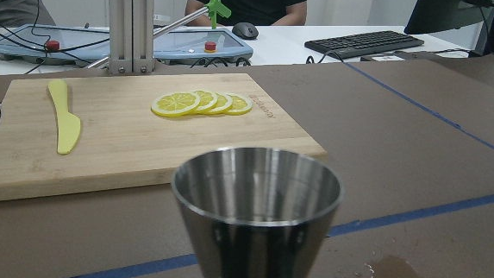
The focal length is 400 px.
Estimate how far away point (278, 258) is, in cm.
10.3
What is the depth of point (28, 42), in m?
0.98
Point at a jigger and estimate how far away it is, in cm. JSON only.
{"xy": [259, 205], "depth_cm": 14.6}
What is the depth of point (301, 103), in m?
0.58
